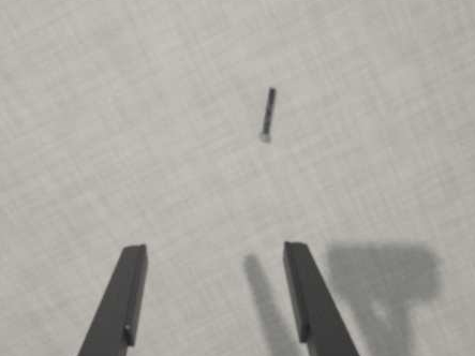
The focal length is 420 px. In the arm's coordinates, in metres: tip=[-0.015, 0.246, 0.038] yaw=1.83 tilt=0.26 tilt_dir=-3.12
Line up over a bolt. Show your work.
Bolt: at (267, 115)
Spot straight below the gripper: (200, 142)
Error right in the image ≈ 0.038 m
Error up in the image ≈ 0.016 m
Image right, in the arm's axes = (cos(yaw), sin(yaw)) = (cos(1.83), sin(1.83)) = (-0.256, 0.967)
Image up, in the arm's axes = (-sin(yaw), cos(yaw)) = (-0.967, -0.256)
Move = error right × image right + error up × image up = 0.038 × (-0.256, 0.967) + 0.016 × (-0.967, -0.256) = (-0.025, 0.033) m
Target = tip + move = (-0.015, 0.246) + (-0.025, 0.033) = (-0.040, 0.279) m
Distance to move = √((-0.025)² + 0.033²) = 0.041 m
Already lined up (within 0.02 m)? 0.041 ≥ 0.02, so no
